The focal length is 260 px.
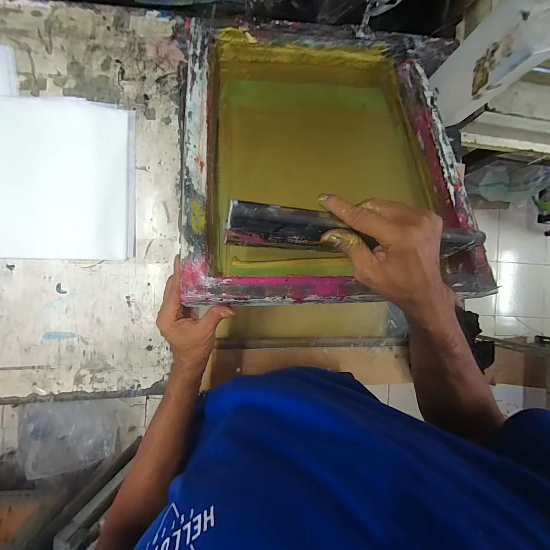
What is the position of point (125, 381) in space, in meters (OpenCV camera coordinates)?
(-0.272, 0.193, 0.478)

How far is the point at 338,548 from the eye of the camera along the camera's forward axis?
0.489 feet

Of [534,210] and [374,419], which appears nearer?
[374,419]

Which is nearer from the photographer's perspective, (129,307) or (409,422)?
(409,422)

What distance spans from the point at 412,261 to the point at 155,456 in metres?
0.365

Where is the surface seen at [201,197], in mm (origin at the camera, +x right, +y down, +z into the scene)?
(-96, -101, 344)

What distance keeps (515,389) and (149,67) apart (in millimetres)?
2032

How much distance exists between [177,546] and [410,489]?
158 mm

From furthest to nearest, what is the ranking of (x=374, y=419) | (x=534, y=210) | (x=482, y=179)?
(x=534, y=210), (x=482, y=179), (x=374, y=419)

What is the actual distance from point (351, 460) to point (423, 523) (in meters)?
0.054

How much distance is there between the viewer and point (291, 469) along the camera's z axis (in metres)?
0.205

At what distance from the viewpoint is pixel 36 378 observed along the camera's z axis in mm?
461

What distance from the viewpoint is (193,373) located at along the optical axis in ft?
1.172

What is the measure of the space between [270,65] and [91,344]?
606 millimetres

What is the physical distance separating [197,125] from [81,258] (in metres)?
0.316

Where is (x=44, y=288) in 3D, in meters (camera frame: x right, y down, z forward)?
(-0.407, 0.024, 0.465)

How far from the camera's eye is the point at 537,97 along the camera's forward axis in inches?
22.14

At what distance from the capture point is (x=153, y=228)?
48.8 cm

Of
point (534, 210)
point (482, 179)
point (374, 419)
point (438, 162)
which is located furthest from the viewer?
point (534, 210)

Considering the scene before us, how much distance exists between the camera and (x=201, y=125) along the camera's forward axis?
1.254ft

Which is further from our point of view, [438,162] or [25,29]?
[25,29]

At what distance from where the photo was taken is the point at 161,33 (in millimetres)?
483

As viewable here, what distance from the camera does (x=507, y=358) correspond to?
1349mm
